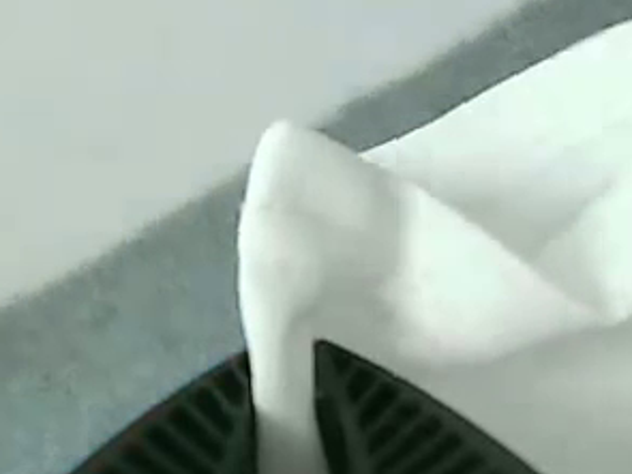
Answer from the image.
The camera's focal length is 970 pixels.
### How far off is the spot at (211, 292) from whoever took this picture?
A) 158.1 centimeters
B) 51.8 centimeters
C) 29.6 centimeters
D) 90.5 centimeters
B) 51.8 centimeters

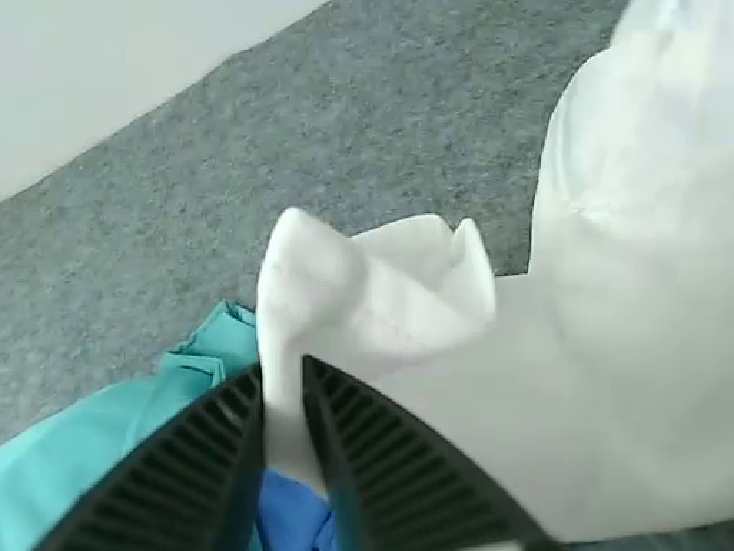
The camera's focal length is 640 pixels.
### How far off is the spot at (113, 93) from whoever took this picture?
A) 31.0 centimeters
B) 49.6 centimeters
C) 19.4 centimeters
B) 49.6 centimeters

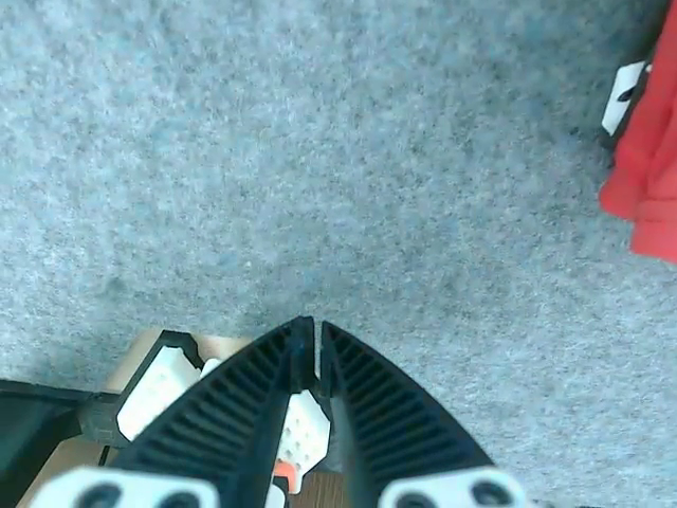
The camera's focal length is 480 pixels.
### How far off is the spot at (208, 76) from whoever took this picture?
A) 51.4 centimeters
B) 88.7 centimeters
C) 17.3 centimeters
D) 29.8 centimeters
C) 17.3 centimeters

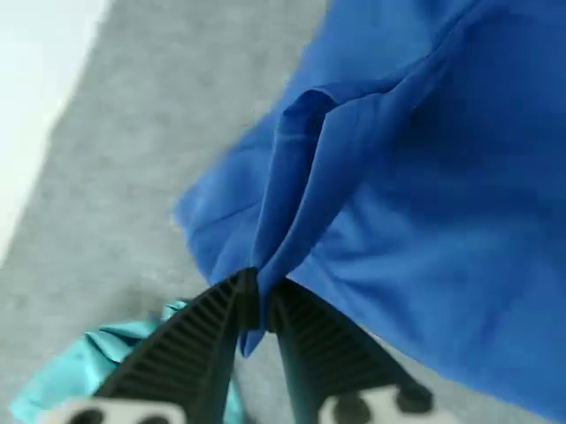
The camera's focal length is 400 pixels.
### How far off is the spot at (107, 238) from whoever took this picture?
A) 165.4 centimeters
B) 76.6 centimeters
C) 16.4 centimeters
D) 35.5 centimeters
D) 35.5 centimeters

